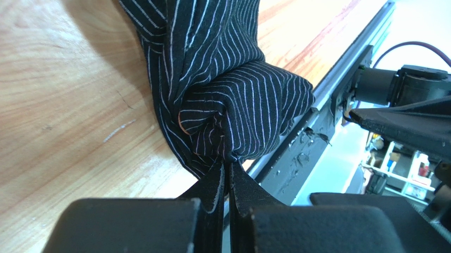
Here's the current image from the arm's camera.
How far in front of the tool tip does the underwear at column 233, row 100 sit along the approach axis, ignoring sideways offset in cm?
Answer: 0.6 cm
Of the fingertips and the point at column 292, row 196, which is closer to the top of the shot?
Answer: the fingertips
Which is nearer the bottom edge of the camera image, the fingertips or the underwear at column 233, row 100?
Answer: the fingertips
